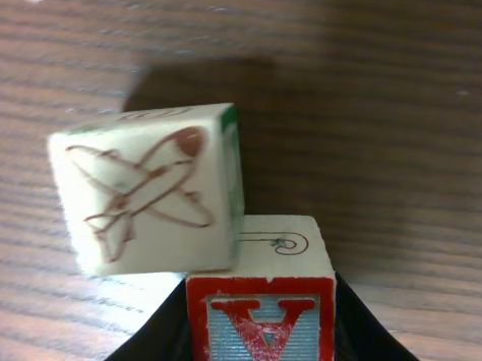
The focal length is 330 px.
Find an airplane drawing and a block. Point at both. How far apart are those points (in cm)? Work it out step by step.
Airplane drawing: at (141, 183), depth ≈ 6.0 cm
Block: at (261, 304), depth ≈ 6.7 cm
Offset in the image plane ≈ 3.3 cm
Depth offset = 6.7 - 6.0 = 0.7 cm
Total distance = sqrt(offset in the image plane^2 + depth offset^2) = sqrt(3.3^2 + 0.7^2) = 3.4 cm
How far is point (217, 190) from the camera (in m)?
0.060
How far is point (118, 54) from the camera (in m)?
0.082
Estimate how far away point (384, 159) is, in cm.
8.7
